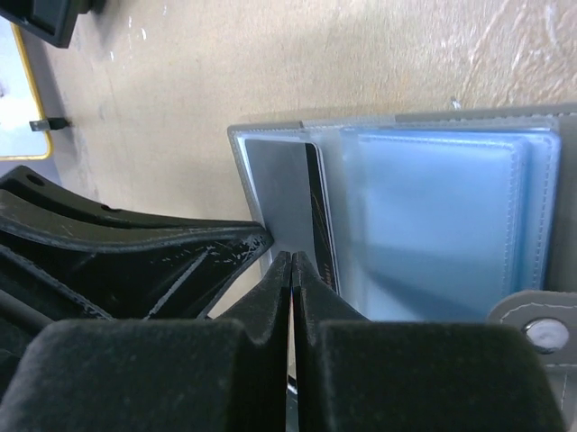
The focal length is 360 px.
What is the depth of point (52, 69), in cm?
44.2
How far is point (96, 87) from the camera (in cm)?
34.4
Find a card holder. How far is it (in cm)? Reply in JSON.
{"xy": [437, 197], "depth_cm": 11.7}
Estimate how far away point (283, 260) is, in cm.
13.0
